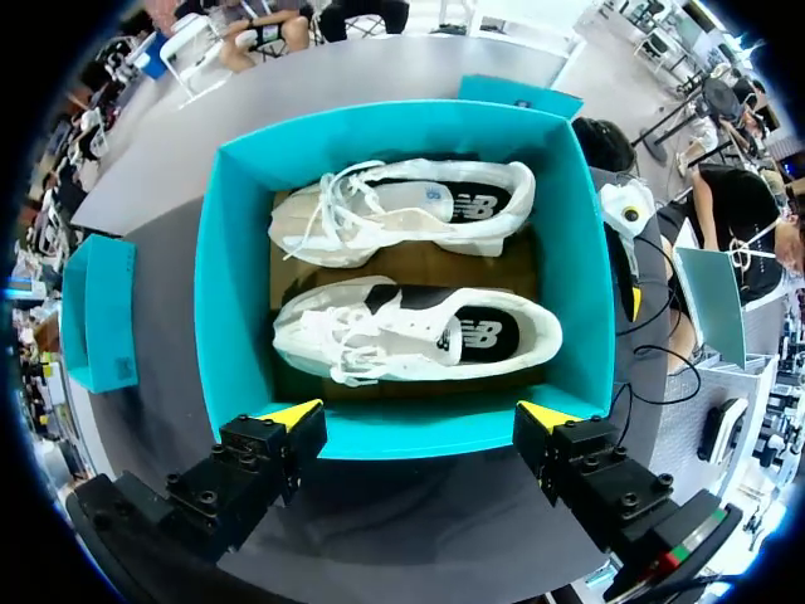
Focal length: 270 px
Input: Spin the picture half a turn in its own plane. Which side of the shoe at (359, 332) is the insole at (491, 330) on then, left or right?
(A) left
(B) right
Output: (A) left
Input: Drawing a vertical line through the shoe, how many of the insole and the shoe lie strictly to its left in the picture: one or none?
(A) one
(B) none
Output: (B) none
